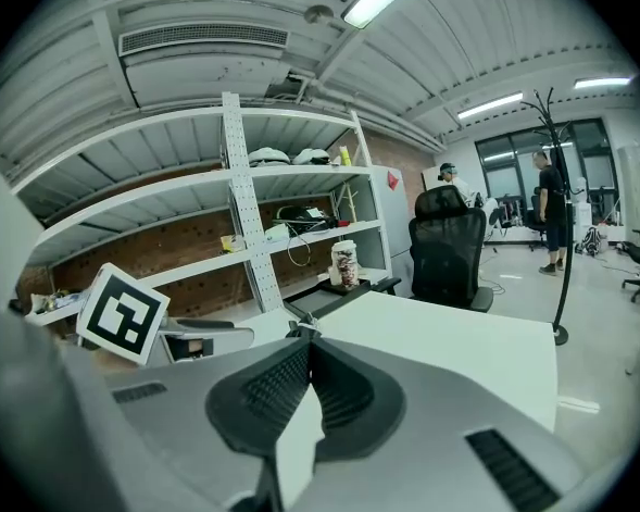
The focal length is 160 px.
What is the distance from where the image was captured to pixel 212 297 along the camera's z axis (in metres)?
1.211

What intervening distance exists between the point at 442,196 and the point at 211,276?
178.5 centimetres

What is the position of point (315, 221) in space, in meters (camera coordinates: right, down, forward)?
(-0.027, -0.221, 1.027)

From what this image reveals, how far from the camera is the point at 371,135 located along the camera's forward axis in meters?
2.249

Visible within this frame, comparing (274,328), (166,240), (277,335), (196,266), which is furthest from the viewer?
(166,240)

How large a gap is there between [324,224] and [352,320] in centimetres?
64.5

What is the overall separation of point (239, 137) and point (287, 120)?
1.383 feet

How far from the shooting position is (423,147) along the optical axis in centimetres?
301.4

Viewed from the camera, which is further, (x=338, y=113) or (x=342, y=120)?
(x=338, y=113)

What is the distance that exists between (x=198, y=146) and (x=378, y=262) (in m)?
1.714

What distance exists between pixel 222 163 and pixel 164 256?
2.967ft

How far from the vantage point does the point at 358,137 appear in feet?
3.845

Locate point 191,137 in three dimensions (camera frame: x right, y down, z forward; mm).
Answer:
(-832, -787, 770)

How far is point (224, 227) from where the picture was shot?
126.3 cm

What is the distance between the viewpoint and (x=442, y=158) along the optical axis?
10.901 feet

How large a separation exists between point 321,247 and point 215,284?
3.534 ft

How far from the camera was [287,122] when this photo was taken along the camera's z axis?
0.961 metres

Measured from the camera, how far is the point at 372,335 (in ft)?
1.224

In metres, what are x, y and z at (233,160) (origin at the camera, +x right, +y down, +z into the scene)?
(-0.439, -0.492, 0.713)

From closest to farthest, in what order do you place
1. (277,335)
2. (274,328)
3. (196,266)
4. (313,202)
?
(277,335) → (274,328) → (196,266) → (313,202)

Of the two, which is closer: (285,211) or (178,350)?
(178,350)

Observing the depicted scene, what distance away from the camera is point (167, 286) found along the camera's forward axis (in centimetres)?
102.4
